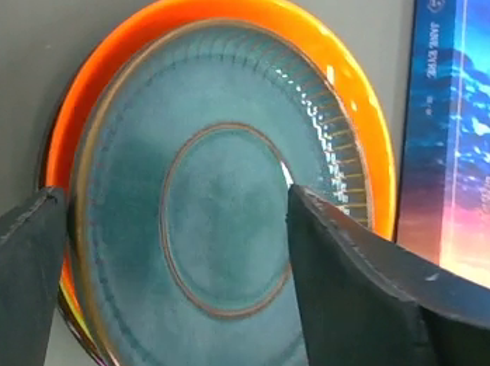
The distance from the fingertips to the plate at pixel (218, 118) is 48 mm.
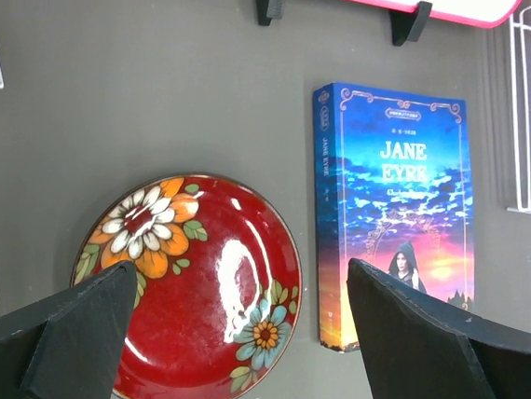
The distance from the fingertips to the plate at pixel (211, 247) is 110 mm.
